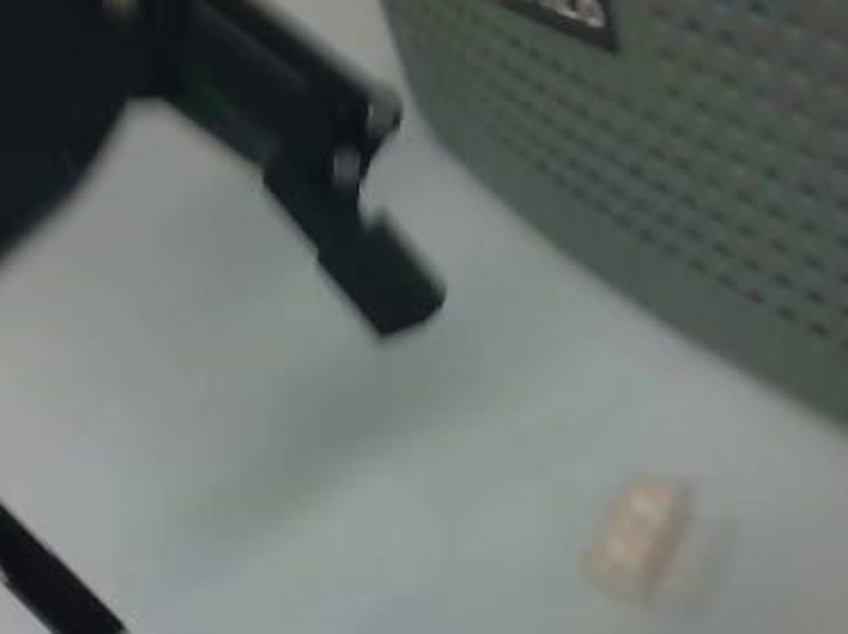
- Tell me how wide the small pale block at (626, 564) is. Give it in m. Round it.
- Roughly 0.02 metres.
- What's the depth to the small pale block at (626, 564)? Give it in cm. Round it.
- Roughly 34 centimetres.
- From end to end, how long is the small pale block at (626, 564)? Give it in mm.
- Roughly 35 millimetres.
